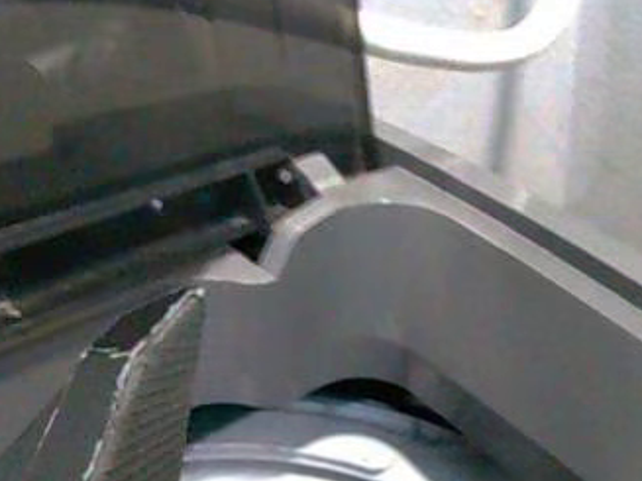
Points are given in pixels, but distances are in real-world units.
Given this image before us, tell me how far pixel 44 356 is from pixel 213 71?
12.4cm

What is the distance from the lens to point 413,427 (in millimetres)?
398

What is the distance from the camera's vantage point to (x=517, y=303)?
0.299m

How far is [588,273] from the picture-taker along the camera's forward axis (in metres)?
0.284

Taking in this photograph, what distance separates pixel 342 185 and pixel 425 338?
0.242 ft

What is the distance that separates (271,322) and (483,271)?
0.298 ft

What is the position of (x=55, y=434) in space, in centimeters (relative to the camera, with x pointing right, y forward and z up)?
(-2.5, 7.7, -1.8)

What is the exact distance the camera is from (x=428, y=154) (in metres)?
0.349

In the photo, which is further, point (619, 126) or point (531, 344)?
point (619, 126)

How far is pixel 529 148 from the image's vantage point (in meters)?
0.719

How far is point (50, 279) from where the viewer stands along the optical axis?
29.5 centimetres

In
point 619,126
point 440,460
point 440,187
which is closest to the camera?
point 440,187

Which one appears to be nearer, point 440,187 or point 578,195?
point 440,187

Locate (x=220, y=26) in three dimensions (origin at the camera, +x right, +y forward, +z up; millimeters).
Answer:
(-39, 309, 83)

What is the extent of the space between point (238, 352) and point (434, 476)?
0.119 m

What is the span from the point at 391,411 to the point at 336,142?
141mm

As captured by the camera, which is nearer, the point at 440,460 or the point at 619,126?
the point at 440,460

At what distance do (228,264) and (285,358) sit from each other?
0.053m

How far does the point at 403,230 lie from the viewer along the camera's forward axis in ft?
1.077

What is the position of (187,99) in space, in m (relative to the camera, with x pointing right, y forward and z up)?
(-0.052, 0.312, 0.055)

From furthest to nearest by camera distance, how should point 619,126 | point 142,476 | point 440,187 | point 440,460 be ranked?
point 619,126 > point 440,460 > point 440,187 > point 142,476

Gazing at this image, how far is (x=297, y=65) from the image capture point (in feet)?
1.087

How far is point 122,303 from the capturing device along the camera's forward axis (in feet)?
1.002
